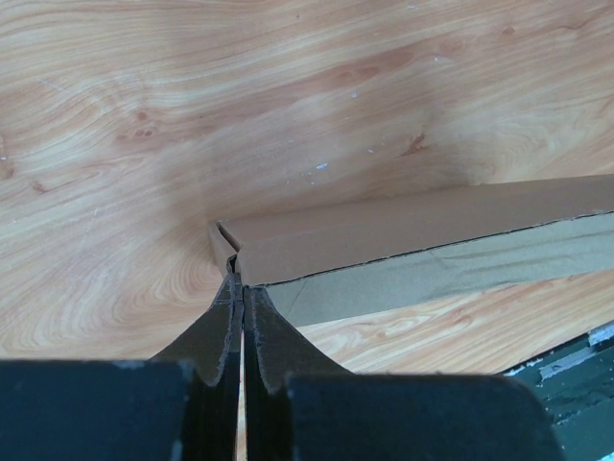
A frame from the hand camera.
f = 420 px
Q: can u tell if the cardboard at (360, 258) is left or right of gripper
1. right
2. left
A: 1
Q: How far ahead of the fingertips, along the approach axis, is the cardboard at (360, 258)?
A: 0.2 in
